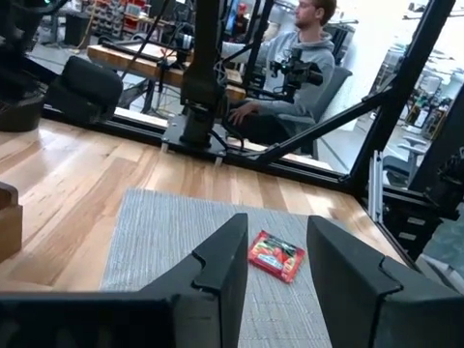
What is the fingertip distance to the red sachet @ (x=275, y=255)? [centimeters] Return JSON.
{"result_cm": 30.1}

